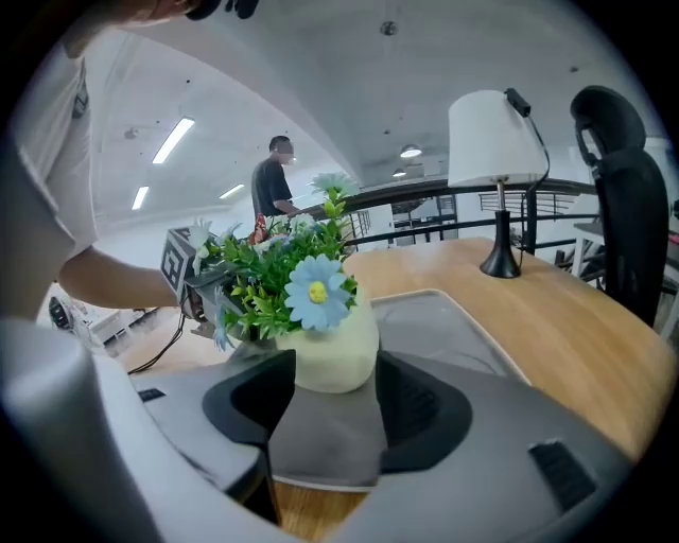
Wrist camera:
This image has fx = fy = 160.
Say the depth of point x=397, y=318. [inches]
~8.5 in
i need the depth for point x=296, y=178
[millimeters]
~4513 mm
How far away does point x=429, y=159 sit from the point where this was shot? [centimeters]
~402.6 cm
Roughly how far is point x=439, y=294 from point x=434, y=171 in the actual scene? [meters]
~6.056 m
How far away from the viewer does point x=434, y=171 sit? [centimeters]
~431.4 cm
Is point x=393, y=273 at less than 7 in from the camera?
no
